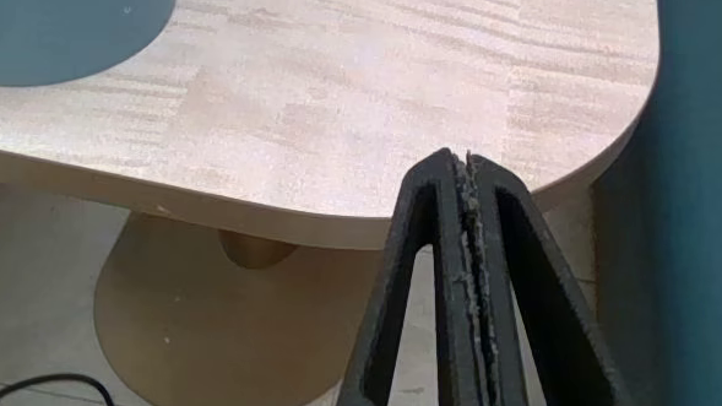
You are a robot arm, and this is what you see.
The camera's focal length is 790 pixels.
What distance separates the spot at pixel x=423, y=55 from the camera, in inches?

13.7

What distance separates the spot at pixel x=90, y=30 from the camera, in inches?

12.2

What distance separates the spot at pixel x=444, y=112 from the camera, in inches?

12.8

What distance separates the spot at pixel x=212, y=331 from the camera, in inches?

41.0

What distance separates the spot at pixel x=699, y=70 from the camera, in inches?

32.3

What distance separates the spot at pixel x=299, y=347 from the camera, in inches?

40.7

